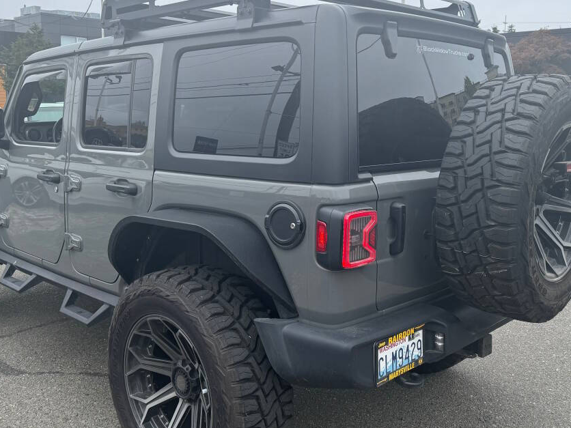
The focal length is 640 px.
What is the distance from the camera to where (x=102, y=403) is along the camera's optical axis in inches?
140

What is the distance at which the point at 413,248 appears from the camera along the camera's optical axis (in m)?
2.71

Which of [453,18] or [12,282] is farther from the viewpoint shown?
[12,282]

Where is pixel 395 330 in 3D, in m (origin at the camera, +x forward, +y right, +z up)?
(2.56, 0.43, -0.46)

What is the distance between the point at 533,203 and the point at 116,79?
216 centimetres

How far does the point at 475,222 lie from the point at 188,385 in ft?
4.51

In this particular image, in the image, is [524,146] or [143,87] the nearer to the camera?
[524,146]

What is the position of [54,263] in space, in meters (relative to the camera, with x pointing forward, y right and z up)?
(3.89, -1.43, -0.31)

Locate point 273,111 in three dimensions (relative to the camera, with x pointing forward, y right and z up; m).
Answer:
(2.61, -0.05, 0.42)

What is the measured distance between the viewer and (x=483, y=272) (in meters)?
2.50

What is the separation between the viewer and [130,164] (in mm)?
3195

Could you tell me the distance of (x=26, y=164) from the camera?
13.0 feet

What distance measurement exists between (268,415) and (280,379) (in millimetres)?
155

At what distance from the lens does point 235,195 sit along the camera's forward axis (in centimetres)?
266

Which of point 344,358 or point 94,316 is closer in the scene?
point 344,358

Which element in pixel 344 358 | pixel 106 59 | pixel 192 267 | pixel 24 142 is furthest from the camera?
pixel 24 142

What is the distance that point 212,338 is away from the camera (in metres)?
2.50

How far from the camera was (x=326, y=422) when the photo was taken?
3.41m

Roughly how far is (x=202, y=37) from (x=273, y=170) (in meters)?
0.81

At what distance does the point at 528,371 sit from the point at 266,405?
89.6 inches

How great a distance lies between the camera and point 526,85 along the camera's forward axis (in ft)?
8.43

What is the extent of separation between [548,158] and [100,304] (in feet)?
11.7

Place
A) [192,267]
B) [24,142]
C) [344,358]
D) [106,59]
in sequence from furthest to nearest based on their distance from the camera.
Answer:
[24,142], [106,59], [192,267], [344,358]
